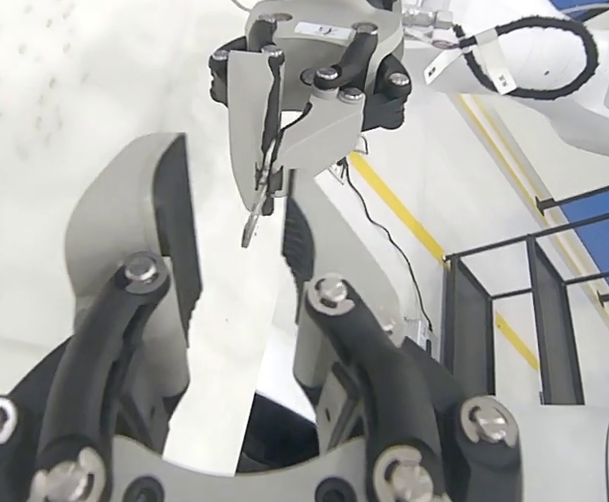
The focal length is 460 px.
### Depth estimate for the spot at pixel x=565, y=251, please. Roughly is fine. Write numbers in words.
three hundred ninety-eight centimetres

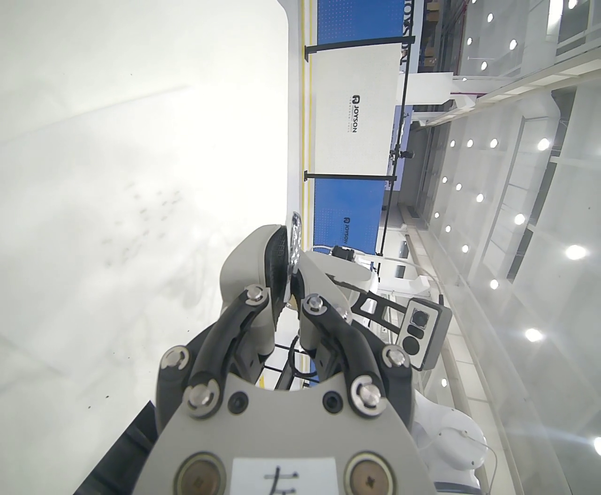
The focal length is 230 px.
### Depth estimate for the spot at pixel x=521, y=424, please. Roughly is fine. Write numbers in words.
five hundred thirty-one centimetres

